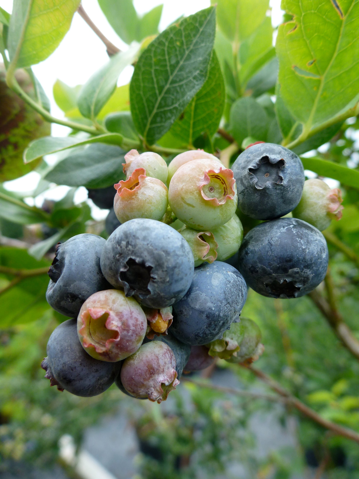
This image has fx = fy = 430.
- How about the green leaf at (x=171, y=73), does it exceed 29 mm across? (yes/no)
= no
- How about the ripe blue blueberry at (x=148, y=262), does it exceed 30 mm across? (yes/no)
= no
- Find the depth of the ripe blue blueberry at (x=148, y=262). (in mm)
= 72
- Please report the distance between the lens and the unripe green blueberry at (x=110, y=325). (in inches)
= 2.8
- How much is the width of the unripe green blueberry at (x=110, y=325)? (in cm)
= 1.2
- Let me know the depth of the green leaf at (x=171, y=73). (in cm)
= 10.5
